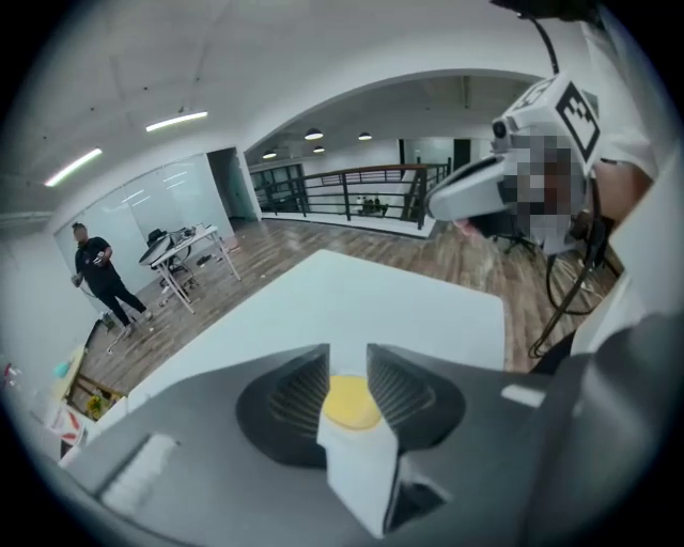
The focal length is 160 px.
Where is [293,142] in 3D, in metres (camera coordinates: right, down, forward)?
(-1.859, -4.642, 4.819)

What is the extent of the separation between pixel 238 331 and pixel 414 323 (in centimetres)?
39.0

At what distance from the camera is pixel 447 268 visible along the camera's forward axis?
153.8 centimetres

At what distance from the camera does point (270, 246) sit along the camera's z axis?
2.678 m

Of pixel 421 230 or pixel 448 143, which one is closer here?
pixel 421 230

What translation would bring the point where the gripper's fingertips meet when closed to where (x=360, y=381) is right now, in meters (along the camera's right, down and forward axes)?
(0.014, 0.100, 0.082)

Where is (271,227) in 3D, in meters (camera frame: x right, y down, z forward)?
(-1.755, -1.036, 3.638)

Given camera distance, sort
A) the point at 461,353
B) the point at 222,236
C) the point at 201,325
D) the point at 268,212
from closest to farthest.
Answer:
the point at 461,353 < the point at 201,325 < the point at 222,236 < the point at 268,212

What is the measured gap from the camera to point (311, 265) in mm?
527

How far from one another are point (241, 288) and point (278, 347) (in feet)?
6.054

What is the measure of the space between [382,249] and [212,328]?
1944 millimetres

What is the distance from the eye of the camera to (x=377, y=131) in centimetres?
532.6

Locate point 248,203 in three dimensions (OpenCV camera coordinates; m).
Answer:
(-2.929, -2.025, 4.289)

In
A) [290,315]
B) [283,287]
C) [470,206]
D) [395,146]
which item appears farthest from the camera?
[395,146]

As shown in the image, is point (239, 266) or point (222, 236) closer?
point (239, 266)

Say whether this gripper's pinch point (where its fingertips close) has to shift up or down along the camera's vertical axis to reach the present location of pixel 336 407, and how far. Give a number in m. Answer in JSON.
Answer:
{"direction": "down", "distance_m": 0.120}

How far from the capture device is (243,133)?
3.023 m

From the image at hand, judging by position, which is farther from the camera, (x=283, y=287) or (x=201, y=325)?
(x=201, y=325)

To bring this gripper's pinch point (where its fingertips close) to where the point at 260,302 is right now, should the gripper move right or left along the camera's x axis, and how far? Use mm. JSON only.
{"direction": "left", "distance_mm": 235}

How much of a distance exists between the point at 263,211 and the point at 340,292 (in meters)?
5.441

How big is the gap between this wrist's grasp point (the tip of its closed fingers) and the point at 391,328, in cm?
21.4

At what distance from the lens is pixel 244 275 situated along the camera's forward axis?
6.593 feet

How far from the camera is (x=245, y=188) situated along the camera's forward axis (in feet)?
12.985

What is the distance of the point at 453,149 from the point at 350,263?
8971 mm

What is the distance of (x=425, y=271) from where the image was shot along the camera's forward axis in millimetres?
1550

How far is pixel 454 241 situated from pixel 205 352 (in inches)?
101.71

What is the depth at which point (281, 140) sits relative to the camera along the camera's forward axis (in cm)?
445.2
